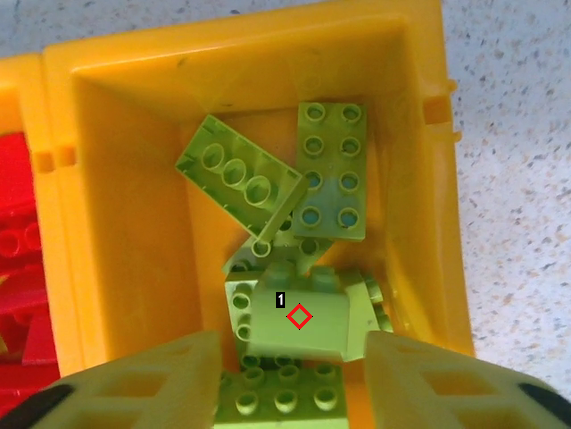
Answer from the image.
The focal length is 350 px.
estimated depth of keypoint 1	12 cm
